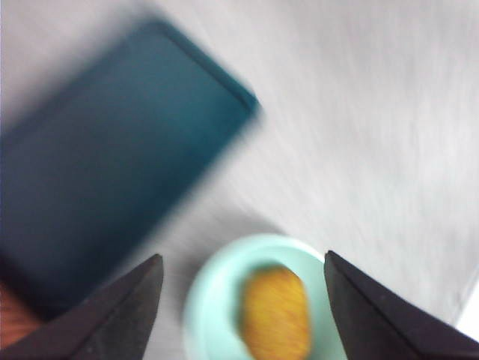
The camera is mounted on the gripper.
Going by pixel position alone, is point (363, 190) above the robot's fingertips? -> Yes.
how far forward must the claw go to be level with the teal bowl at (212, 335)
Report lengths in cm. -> 10.9 centimetres.
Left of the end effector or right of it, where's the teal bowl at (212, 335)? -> Left.
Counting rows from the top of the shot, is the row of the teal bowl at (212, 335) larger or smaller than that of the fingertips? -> Larger.
